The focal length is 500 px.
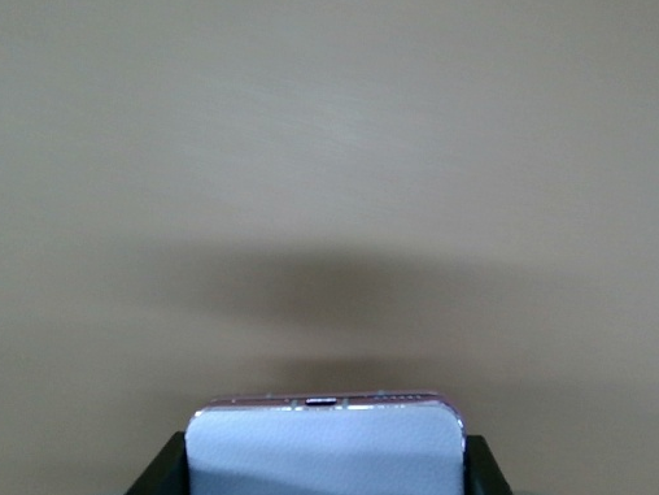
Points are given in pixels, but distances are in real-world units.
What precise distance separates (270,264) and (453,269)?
0.083m

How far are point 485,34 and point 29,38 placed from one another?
0.636ft

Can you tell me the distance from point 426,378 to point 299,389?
0.059 metres

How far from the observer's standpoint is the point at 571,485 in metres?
0.234

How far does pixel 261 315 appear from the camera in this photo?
0.754 feet

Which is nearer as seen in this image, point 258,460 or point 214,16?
point 258,460

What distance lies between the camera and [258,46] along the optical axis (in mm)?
218

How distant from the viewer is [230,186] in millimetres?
225

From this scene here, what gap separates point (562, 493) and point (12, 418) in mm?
262

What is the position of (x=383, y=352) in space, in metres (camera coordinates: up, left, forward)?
(-0.049, -0.025, 0.230)

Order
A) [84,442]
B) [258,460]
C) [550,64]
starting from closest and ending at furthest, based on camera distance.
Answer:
[258,460] → [550,64] → [84,442]

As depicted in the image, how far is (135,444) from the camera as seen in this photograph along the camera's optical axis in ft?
0.776

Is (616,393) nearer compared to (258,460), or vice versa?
(258,460)

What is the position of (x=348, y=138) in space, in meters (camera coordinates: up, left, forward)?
(0.048, -0.008, 0.221)

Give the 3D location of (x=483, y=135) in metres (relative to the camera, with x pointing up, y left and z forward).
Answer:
(0.049, -0.068, 0.220)

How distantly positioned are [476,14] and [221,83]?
114mm

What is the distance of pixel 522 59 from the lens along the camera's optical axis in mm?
217

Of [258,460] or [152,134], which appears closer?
[258,460]

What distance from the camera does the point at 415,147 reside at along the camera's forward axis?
221 millimetres

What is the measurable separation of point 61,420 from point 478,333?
19.6 cm

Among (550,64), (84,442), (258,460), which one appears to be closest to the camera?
(258,460)

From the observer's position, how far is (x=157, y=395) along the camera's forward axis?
9.22 inches

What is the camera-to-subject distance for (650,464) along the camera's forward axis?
0.233 m
